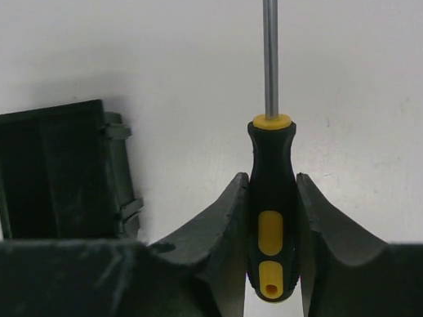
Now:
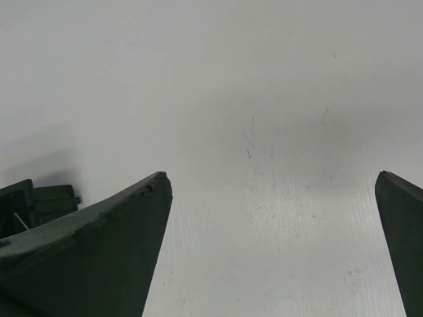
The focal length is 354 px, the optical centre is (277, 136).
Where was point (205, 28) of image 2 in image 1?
out of view
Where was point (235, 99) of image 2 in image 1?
[325, 66]
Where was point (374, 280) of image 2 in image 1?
hidden
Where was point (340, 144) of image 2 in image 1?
[412, 131]
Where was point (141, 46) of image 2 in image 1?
out of view
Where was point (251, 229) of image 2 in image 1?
hidden
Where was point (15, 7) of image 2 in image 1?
out of view
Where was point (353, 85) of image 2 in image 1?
out of view
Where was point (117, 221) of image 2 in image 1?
on the gripper
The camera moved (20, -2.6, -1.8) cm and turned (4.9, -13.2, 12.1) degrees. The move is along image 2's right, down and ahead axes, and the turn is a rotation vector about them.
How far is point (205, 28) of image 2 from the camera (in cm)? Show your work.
Match in image 1: out of view, so can't triangulate
Depth by eye ≈ 46.6 cm
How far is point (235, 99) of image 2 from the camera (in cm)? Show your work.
Match in image 1: (325, 66)
Lens distortion: small
With the camera's turn undone = (325, 66) rotated by (-4.9, 13.2, -12.1) degrees = (397, 76)
Disparity in x = 397 − 235 = 162 px
Pixels from centre = 397 − 277 = 120 px
Depth = (focal length × move right − pixels from centre × move ahead) ÷ disparity = (354 × 20 − 120 × (-1.8)) ÷ 162 = (7080 − (-216)) ÷ 162 = 7296 ÷ 162 = 45.0 cm
